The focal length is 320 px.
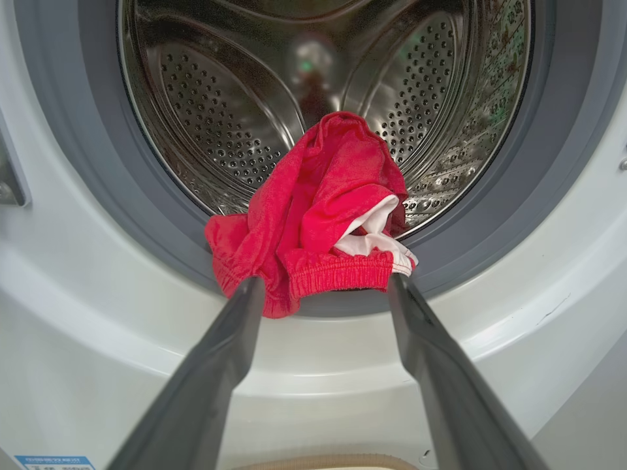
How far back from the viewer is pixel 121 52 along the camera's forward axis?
20.0 centimetres

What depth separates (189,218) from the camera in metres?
0.233

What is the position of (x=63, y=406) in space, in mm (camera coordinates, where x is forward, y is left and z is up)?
(255, 195, -134)

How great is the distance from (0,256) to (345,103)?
16.41 inches

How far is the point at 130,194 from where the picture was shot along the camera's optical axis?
0.183 metres

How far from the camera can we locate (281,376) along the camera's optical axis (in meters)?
0.266

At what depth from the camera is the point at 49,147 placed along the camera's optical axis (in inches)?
6.46

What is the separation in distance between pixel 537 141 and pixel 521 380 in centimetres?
22.5

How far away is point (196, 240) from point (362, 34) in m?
0.364

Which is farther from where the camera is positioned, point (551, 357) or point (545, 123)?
point (551, 357)

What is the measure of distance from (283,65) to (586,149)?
0.372 metres

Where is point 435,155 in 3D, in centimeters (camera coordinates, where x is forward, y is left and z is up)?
(49.9, -19.5, 12.8)

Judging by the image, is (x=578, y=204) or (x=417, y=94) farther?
(x=417, y=94)

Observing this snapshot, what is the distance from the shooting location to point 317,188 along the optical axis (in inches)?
8.79

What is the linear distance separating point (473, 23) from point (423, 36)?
0.225ft

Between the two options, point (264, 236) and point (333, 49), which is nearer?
point (264, 236)

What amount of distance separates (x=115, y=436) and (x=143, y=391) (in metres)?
0.078

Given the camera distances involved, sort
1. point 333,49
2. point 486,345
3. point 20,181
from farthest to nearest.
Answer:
point 333,49, point 486,345, point 20,181

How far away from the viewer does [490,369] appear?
0.893 ft

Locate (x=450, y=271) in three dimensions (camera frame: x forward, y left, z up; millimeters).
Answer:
(229, -100, -27)

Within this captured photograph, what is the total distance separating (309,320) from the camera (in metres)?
0.249

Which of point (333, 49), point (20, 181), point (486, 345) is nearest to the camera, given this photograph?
point (20, 181)

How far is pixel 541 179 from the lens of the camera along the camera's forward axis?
0.195 meters
